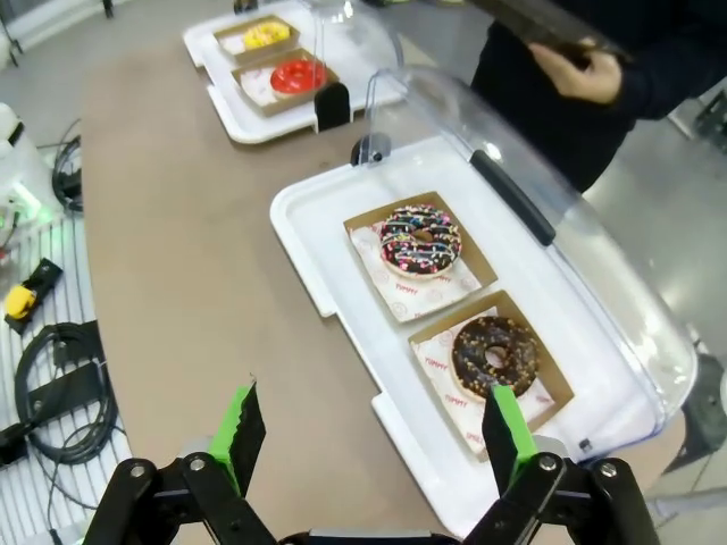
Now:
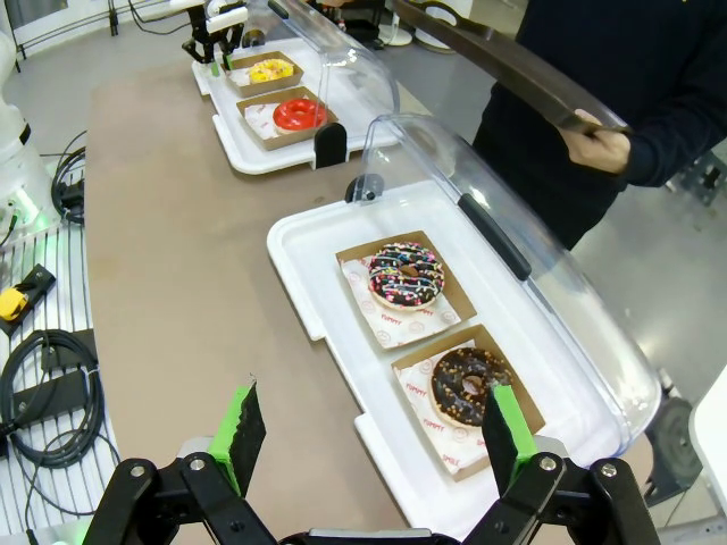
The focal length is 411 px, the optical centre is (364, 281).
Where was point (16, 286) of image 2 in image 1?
[24, 283]
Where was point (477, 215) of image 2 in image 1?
[492, 172]
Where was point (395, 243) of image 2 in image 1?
[407, 206]
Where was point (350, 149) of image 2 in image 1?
[354, 108]
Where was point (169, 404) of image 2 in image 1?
[179, 394]
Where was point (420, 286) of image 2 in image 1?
[436, 252]
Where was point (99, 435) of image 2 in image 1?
[115, 427]
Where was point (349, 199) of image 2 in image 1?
[355, 162]
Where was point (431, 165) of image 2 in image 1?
[439, 120]
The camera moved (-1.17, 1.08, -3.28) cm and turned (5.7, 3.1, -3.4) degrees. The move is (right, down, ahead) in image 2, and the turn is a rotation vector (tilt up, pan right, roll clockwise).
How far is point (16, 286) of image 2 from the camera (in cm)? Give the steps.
In image 1: (24, 283)
Lens distortion: too large to triangulate
Depth by eye ≈ 56.9 cm
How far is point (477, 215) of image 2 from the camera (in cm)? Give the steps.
In image 1: (492, 172)
Lens distortion: too large to triangulate
Depth by eye ≈ 33.9 cm
